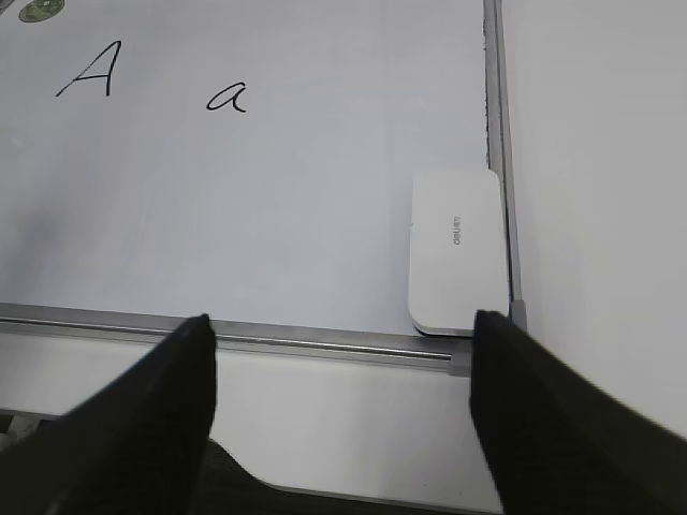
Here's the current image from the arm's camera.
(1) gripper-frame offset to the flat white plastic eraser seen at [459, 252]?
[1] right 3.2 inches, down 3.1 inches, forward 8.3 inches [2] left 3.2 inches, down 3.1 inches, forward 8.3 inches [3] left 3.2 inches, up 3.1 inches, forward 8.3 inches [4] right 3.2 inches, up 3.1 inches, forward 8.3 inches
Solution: [1]
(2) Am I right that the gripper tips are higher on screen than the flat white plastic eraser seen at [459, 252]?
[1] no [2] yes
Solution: [1]
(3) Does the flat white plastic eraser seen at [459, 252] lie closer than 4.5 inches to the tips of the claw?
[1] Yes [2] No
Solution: [2]
